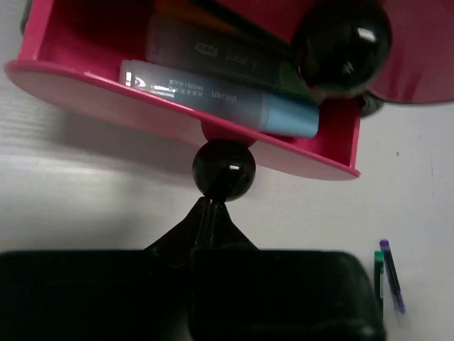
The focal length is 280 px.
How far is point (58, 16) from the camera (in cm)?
10.7
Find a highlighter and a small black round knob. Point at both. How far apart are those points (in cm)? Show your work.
Highlighter: pixel (260, 110), depth: about 14.4 cm
Small black round knob: pixel (224, 163), depth: about 12.3 cm
Gap across the image: about 3.4 cm
Depth gap = 14.4 - 12.3 = 2.1 cm
Straight-line distance = sqrt(gap across the image^2 + depth gap^2) = sqrt(3.4^2 + 2.1^2) = 4.0 cm
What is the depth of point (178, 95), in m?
0.126
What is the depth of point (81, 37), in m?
0.122
